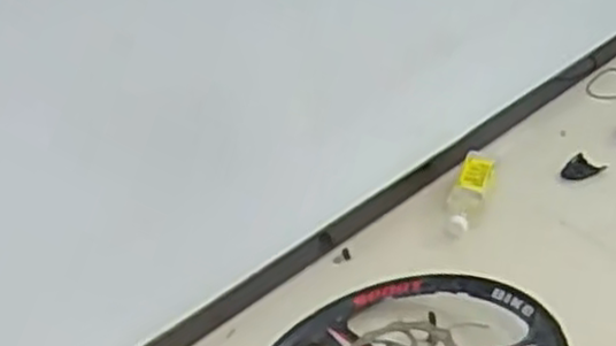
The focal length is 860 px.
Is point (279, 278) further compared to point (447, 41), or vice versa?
point (447, 41)

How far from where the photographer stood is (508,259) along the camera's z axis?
1293mm

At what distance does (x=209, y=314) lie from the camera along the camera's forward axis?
125.9 centimetres

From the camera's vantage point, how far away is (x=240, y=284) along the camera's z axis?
1.307 metres

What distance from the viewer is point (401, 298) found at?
1.232 m

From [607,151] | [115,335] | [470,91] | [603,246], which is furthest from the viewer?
[470,91]

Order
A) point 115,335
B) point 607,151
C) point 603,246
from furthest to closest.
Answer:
1. point 607,151
2. point 603,246
3. point 115,335

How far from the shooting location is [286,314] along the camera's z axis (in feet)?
4.158

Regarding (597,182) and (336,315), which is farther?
(597,182)

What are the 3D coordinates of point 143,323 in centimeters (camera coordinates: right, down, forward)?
(-21.3, 19.6, 115.0)

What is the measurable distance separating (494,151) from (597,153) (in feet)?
0.587

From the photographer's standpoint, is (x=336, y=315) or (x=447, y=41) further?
(x=447, y=41)

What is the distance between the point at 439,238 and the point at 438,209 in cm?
6.3

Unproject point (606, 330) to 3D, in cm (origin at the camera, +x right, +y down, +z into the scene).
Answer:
(42.5, 22.5, 119.2)

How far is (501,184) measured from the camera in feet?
4.598

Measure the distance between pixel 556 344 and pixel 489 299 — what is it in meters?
0.157

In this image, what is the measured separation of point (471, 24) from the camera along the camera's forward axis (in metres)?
1.533

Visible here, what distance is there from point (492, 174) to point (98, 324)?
64.8cm

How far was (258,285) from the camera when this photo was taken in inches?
52.13

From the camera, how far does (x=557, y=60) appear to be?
1.658m

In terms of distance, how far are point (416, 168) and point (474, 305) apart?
1.108ft

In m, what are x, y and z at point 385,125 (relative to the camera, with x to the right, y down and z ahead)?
(0.154, -0.093, 1.686)

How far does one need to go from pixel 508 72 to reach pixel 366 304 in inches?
25.96
